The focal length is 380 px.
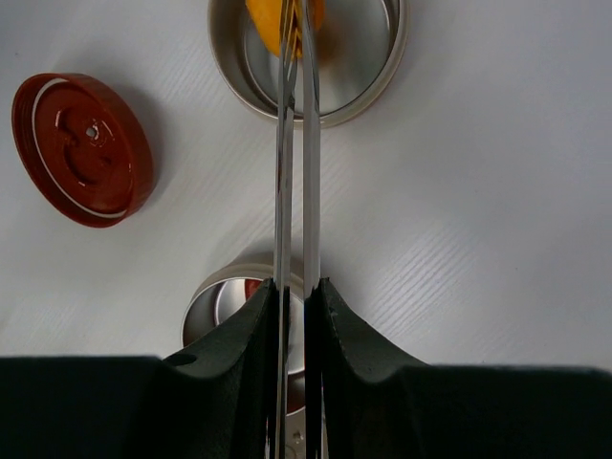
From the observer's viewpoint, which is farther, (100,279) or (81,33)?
(100,279)

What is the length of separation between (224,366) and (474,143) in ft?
0.776

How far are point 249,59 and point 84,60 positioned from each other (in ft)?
0.472

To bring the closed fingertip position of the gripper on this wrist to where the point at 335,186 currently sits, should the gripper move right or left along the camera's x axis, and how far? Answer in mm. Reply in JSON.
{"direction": "right", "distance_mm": 25}

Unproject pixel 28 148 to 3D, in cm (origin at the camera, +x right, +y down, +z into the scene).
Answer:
(-22.2, -6.7, 29.6)

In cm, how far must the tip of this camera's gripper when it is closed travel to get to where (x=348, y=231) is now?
13.6

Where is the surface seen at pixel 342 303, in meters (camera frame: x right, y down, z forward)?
(0.011, 0.021, 0.112)

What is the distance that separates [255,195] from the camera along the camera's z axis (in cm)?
28.7

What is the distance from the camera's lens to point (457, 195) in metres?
0.257

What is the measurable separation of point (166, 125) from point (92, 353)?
0.766ft

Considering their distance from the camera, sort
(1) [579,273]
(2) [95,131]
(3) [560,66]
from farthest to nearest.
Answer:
(2) [95,131] → (1) [579,273] → (3) [560,66]

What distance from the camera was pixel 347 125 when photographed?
0.261 meters

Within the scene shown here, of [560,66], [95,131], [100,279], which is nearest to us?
[560,66]

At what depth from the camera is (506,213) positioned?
25.3cm

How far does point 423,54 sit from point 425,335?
0.200 meters

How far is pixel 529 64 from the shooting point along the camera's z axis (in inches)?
9.04

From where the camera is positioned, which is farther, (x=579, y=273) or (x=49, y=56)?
(x=49, y=56)

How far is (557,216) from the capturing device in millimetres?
247

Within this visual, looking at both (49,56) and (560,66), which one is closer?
(560,66)

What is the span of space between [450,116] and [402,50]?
2.43 inches

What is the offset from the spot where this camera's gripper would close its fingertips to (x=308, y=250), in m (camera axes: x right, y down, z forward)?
(0.006, -0.007, 0.133)

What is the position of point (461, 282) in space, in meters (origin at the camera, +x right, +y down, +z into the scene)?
(0.113, 0.036, 0.271)

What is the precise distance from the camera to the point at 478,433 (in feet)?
0.097

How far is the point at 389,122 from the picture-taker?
254mm

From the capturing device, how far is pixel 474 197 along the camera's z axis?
0.255 meters

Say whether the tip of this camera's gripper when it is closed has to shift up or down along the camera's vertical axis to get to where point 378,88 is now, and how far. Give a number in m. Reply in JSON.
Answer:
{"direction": "up", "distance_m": 0.102}

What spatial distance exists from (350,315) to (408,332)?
0.206 metres
